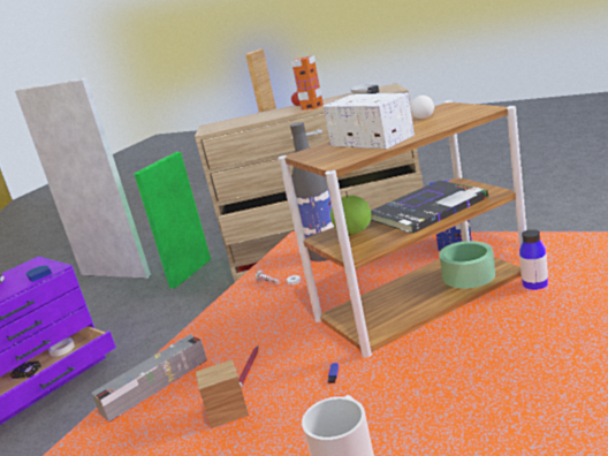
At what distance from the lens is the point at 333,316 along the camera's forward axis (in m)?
1.134

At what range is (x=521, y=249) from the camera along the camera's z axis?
1.085 meters

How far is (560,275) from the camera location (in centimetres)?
112.0

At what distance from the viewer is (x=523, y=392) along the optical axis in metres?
0.858

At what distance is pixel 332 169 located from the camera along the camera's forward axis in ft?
3.005

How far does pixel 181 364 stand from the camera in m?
1.069

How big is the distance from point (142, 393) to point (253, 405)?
197mm

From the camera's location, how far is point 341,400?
76.5 centimetres

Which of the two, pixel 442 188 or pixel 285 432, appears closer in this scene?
pixel 285 432

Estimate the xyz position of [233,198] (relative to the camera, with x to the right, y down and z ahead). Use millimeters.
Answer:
(-299, -124, 2685)

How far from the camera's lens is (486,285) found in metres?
1.122

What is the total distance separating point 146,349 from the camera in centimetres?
258.9

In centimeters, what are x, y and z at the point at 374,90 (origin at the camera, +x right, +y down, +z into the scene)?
(29.5, -57.4, 262.7)

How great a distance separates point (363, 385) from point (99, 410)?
41.9 cm

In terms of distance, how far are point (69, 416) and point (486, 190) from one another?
5.861 feet

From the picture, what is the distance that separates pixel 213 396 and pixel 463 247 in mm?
549

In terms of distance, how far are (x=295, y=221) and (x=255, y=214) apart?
1511 millimetres

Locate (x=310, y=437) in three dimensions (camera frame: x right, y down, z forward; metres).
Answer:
(0.007, 0.234, 0.716)

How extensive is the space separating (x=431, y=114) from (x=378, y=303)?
0.347m
